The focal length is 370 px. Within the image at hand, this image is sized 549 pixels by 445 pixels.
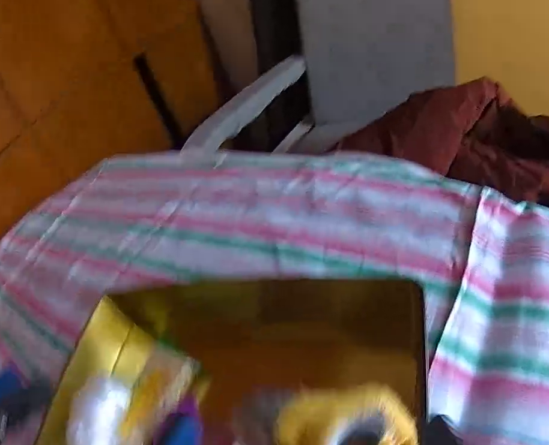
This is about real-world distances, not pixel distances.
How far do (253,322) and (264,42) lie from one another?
0.938 m

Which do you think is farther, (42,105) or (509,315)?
(42,105)

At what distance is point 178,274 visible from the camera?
0.375 meters

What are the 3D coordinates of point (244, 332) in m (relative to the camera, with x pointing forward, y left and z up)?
(0.284, 0.024, -0.087)

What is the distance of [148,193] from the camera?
1.783 feet

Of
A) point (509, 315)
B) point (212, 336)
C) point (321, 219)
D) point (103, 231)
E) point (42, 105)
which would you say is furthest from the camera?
point (42, 105)

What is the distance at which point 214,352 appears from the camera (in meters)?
0.279

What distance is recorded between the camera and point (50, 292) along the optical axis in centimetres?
45.6

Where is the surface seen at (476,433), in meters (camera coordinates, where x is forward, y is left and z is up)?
(0.175, -0.126, -0.124)

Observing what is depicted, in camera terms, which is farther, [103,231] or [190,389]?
[103,231]

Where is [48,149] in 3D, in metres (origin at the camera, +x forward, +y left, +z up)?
(0.844, 0.594, 0.233)

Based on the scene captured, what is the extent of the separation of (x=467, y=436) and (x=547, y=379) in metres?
0.070

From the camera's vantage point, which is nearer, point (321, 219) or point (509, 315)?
point (509, 315)

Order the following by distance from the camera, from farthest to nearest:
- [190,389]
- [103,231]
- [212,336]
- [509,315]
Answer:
[103,231] → [212,336] → [190,389] → [509,315]

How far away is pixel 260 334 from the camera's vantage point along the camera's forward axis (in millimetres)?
277

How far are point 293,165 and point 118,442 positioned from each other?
353mm

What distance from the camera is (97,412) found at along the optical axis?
0.694ft

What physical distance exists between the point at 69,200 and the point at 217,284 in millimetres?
564

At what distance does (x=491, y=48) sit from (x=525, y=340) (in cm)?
68.3

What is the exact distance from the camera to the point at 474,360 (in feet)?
0.706

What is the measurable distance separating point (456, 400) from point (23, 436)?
0.420 metres

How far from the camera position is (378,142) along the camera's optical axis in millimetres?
480

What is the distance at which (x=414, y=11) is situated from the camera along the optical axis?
0.682 metres
